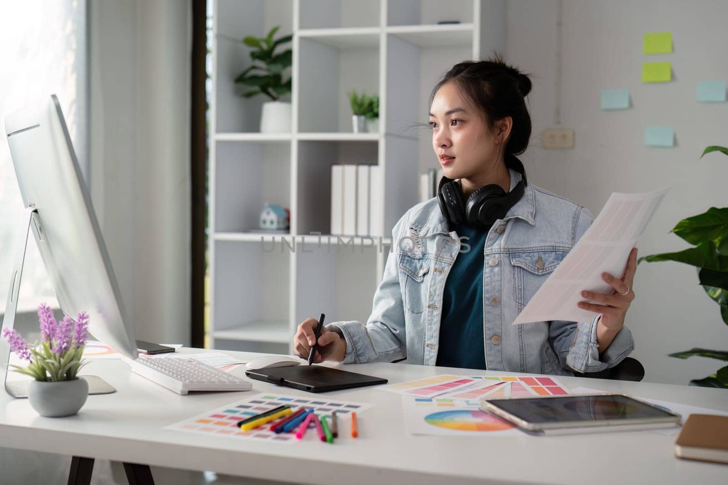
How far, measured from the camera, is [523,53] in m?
2.74

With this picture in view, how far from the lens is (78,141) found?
8.37 ft

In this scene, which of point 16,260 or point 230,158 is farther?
point 230,158

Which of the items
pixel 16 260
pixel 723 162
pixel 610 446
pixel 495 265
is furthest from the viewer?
pixel 723 162

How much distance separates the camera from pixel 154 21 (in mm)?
2848

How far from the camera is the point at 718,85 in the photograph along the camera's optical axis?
249cm

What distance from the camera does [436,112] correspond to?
5.63ft

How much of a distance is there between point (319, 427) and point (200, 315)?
2200mm

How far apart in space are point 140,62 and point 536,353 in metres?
2.09

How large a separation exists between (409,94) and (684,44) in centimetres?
101

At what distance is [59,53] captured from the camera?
244 centimetres

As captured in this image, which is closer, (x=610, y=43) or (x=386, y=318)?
(x=386, y=318)

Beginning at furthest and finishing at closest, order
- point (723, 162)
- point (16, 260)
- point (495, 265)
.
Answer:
point (723, 162), point (495, 265), point (16, 260)

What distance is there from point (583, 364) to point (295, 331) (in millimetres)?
1356

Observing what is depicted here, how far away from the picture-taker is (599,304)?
1239mm

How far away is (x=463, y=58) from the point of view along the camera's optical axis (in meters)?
2.72

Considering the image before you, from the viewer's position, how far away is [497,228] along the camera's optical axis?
1.63 m

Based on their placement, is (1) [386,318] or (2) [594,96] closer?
(1) [386,318]

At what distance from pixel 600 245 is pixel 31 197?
0.94 meters

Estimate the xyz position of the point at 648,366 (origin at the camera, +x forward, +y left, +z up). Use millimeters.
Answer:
(2648, -1084, -471)

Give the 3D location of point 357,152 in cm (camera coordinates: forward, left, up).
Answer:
(287, 3, 37)

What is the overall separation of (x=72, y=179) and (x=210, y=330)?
1.85 meters

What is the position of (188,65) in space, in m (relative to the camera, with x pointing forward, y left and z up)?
(2.97, 0.75, 0.76)
